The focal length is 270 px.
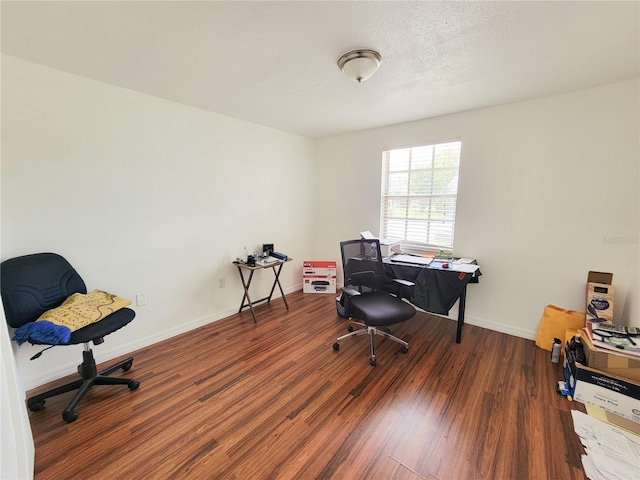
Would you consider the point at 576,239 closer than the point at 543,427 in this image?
No

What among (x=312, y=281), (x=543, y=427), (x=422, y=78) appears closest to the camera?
(x=543, y=427)

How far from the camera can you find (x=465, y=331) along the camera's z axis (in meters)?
3.02

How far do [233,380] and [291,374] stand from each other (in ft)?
1.56

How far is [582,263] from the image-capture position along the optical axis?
8.26 ft

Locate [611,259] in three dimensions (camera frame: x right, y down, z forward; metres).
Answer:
(2.61, 0.17, 2.39)

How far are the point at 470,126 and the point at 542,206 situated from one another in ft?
3.70

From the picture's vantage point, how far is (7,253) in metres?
1.93

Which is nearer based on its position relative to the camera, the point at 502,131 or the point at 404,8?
the point at 404,8

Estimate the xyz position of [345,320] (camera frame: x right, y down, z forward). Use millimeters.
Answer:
(313, 989, 3277)

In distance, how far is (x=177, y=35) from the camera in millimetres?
1622

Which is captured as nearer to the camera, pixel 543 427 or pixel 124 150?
pixel 543 427

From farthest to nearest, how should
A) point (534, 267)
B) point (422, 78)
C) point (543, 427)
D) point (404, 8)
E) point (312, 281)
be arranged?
point (312, 281) → point (534, 267) → point (422, 78) → point (543, 427) → point (404, 8)

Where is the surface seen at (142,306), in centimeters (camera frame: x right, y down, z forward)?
(-175, 66, 264)

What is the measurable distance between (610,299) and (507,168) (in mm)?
1465

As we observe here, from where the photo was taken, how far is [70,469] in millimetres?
1462

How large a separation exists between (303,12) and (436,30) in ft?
2.61

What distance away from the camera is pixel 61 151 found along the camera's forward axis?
82.8 inches

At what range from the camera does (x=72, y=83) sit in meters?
2.11

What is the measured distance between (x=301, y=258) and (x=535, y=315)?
10.1 feet

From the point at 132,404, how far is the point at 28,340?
776mm

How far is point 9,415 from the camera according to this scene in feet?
3.68

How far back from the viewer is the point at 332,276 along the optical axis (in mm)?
4191
